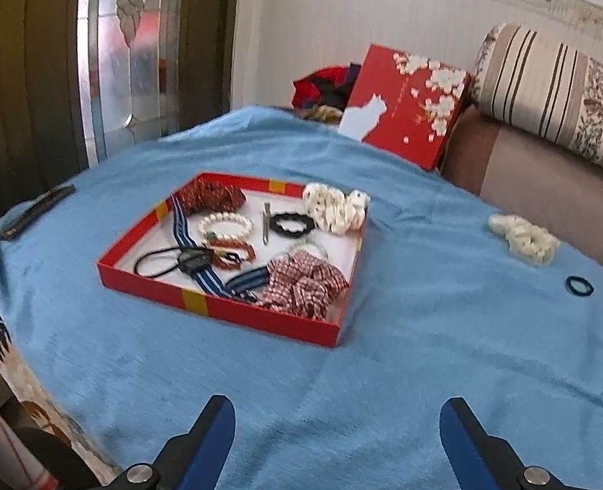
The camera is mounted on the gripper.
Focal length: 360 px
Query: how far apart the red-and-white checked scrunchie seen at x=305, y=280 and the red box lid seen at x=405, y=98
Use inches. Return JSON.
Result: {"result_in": 21.5}
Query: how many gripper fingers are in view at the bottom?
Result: two
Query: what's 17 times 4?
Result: 68
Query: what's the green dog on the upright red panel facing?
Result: The animal on the red panel is a white cat silhouette, not a green dog.
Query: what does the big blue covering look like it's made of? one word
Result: fabric
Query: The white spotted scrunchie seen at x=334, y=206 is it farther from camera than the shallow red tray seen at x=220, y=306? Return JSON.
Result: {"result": true}
